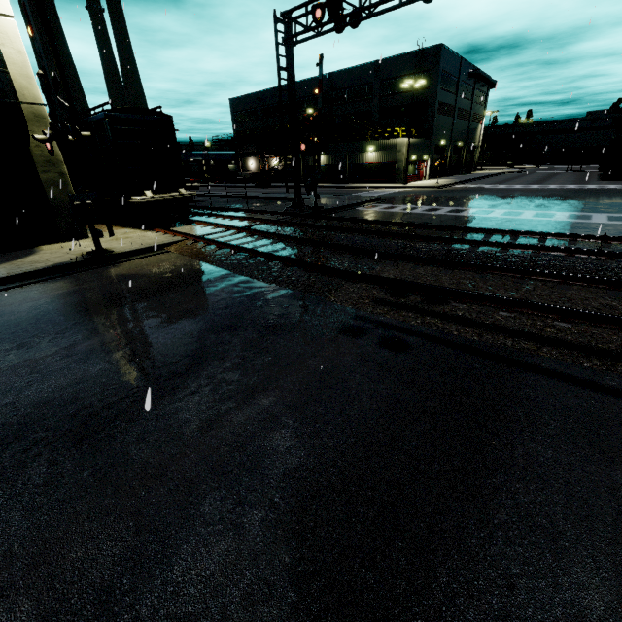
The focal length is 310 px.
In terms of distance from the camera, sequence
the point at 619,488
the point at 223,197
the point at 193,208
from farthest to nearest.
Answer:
the point at 223,197
the point at 193,208
the point at 619,488

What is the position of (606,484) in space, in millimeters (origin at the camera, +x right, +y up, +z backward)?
(2715, -1592, -2854)

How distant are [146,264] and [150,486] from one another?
8.90 meters

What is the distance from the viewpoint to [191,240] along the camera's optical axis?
1220cm

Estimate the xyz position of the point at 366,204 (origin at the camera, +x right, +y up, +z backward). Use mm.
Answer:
(3962, 7544, -22047)

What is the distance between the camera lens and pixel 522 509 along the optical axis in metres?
2.68

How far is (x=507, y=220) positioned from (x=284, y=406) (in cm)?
1560

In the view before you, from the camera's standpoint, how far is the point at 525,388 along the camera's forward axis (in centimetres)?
408

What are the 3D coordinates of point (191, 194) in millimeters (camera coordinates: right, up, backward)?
(-5993, 5847, -15656)

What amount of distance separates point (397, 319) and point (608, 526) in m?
3.87

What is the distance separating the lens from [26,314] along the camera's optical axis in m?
6.99

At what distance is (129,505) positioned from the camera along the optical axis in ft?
9.39

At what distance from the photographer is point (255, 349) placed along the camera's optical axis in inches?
206

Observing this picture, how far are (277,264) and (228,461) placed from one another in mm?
6651

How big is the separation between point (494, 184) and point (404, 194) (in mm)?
14071

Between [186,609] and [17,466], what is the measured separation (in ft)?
8.36

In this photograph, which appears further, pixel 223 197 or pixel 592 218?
pixel 223 197

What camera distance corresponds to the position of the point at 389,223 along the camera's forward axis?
13.6m

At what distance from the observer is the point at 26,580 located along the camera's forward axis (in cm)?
236

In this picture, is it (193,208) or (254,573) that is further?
(193,208)

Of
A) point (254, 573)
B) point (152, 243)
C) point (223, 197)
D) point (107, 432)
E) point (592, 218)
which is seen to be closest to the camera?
point (254, 573)

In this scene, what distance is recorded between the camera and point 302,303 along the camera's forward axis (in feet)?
22.6
